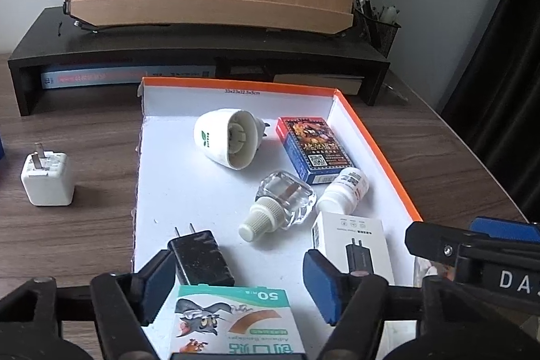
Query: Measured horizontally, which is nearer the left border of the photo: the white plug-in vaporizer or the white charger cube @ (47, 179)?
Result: the white charger cube
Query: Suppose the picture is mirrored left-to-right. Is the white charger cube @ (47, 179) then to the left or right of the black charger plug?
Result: right
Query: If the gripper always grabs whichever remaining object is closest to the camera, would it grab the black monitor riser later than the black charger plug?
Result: yes
